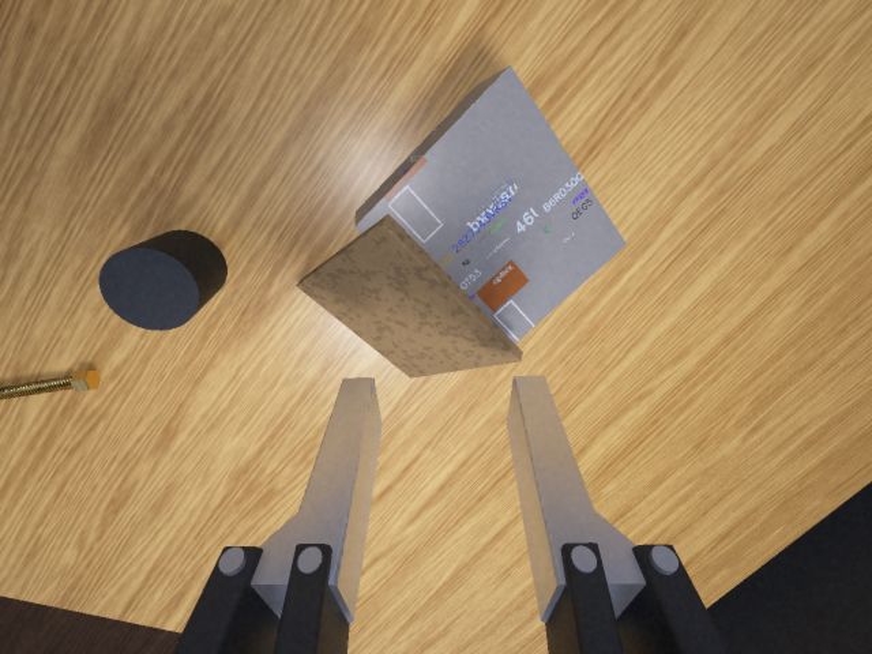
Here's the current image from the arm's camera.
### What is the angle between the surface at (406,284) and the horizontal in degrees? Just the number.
45

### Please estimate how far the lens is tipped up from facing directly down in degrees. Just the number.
26

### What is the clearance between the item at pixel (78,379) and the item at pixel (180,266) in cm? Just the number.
5

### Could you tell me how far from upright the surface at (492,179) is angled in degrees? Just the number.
90

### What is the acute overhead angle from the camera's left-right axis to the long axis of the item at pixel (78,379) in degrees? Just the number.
4

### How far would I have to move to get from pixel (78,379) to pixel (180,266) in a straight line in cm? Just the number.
9

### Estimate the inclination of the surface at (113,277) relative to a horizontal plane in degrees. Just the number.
0

